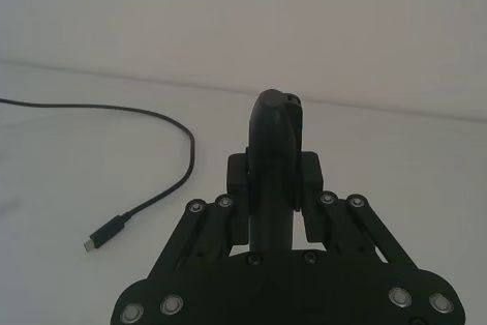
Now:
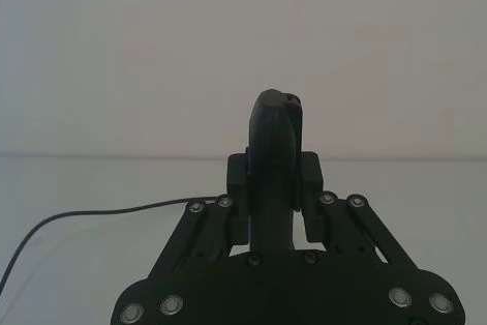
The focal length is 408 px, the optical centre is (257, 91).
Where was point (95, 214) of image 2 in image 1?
[11, 105]
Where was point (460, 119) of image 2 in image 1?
[367, 67]
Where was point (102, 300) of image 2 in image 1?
[6, 173]
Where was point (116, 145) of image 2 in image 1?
[42, 48]
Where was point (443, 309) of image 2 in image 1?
on the gripper
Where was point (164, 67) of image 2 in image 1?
out of view
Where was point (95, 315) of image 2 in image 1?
out of view
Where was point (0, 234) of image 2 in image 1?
out of view
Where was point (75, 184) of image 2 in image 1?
out of view
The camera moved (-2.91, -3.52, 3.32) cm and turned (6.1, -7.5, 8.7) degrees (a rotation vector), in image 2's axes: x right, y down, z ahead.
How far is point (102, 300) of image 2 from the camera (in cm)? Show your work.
Match in image 1: (6, 173)
Lens distortion: small
With the camera's turn undone = (6, 173) rotated by (-6.1, 7.5, -8.7) degrees = (85, 244)
Shift in y = 244 - 300 = -56 px
Pixels from centre = 244 - 91 = 153 px
Depth = (focal length · move down - pixels from centre · move ahead) / shift = (408 · (-3.52) - 153 · 3.32) / (-56) = (-1436.16 - 507.96) / (-56) = -1944.12 / (-56) = 34.7 cm
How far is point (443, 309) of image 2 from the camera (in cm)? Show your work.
Match in image 1: it moves with the camera, so can't triangulate
Estimated depth ≈ 9.6 cm
